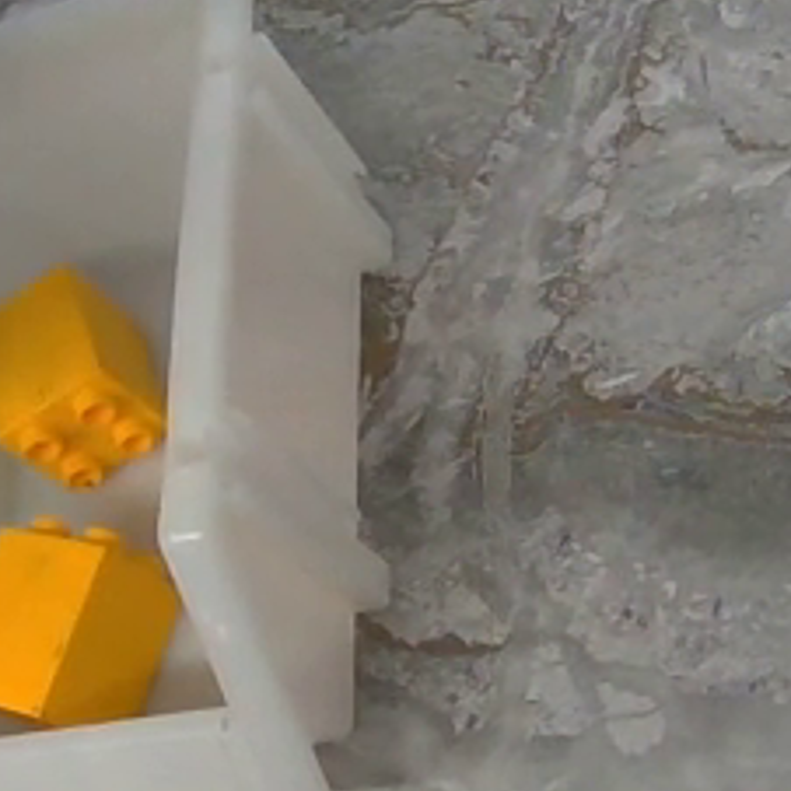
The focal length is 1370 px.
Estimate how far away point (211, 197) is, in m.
0.264
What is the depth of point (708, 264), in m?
0.306
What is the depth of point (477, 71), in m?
0.359
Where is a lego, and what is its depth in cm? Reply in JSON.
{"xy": [68, 379], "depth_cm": 31.9}
